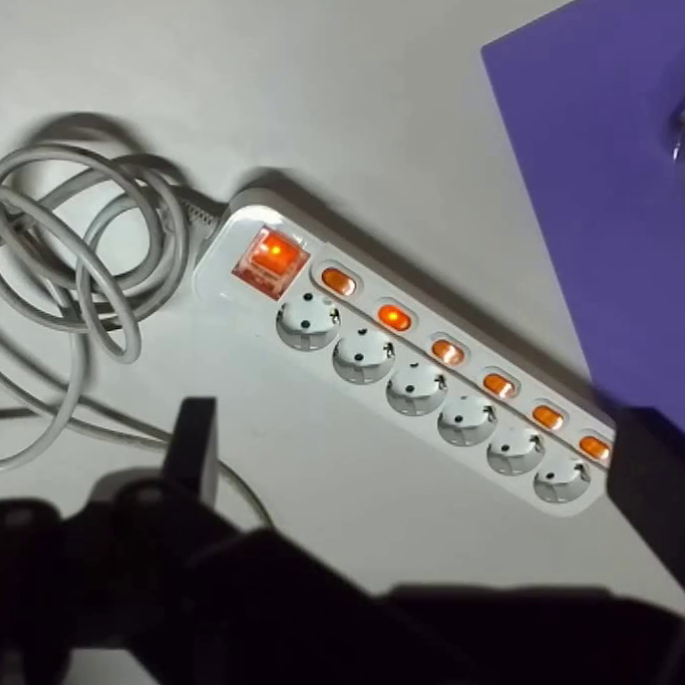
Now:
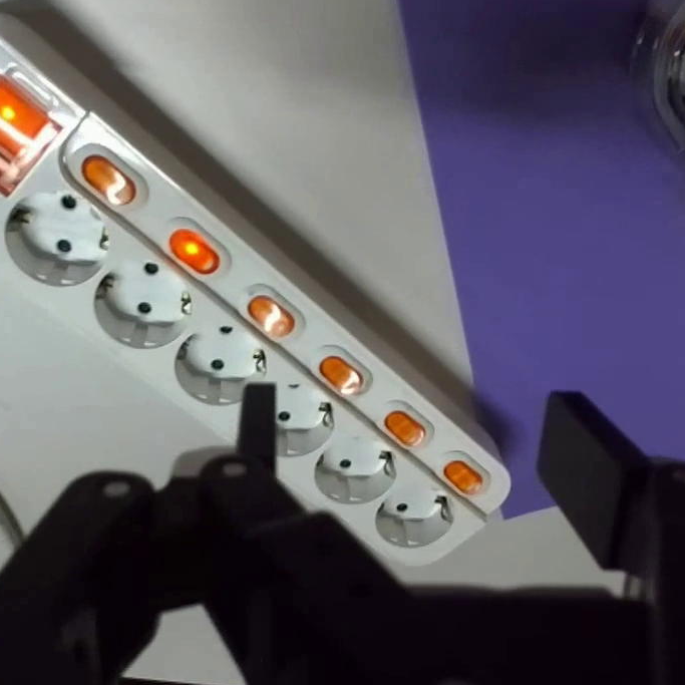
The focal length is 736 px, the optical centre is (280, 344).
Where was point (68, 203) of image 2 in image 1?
[307, 297]
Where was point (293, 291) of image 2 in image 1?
[461, 334]
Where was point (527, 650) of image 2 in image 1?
on the gripper
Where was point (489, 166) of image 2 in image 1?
[584, 230]
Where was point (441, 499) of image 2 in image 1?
[579, 466]
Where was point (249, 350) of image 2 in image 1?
[432, 376]
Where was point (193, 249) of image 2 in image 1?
[393, 316]
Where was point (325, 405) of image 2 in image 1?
[487, 408]
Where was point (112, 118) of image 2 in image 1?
[336, 242]
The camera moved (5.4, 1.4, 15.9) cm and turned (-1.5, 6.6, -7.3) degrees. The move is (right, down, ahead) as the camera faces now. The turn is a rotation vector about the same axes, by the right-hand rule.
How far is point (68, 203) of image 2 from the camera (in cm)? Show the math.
Match in image 1: (307, 297)
Lens distortion: small
Without the rotation = (307, 297) rotated by (1.5, -6.6, 7.3) degrees = (229, 276)
Disparity in x = 229 - 68 = 161 px
Pixels from centre = 229 - 280 = -51 px
Depth = (focal length * move right - pixels from centre * move ahead) / disparity = (736 * 5.4 - (-51) * 15.9) / 161 = (3974.4 - (-810.9)) / 161 = 4785.3 / 161 = 29.7 cm
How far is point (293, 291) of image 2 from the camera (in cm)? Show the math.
Match in image 1: (461, 334)
Lens distortion: small
Without the rotation = (461, 334) rotated by (1.5, -6.6, 7.3) degrees = (374, 332)
Disparity in x = 374 - 293 = 81 px
Pixels from centre = 374 - 280 = 94 px
Depth = (focal length * move right - pixels from centre * move ahead) / disparity = (736 * 5.4 - 94 * 15.9) / 81 = (3974.4 - 1494.6) / 81 = 2479.8 / 81 = 30.6 cm
